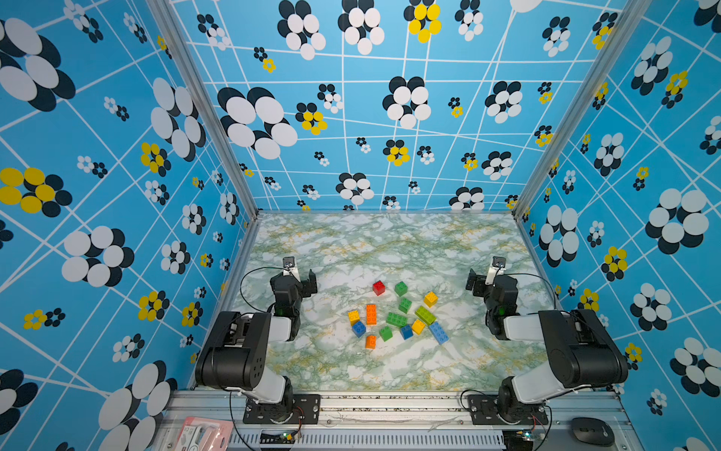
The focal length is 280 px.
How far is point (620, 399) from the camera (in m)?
0.76
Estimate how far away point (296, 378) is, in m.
0.81
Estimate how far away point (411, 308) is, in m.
0.94
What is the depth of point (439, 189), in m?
1.18
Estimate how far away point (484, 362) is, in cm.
83.2
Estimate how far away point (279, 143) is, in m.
1.01
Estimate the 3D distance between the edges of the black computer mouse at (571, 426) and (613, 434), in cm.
9.0
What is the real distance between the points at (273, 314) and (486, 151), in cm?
93.0
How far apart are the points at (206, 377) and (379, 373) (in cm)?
50.6
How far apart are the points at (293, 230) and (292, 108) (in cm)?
47.6
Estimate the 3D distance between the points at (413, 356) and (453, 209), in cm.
69.1
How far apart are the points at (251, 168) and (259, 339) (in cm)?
80.9
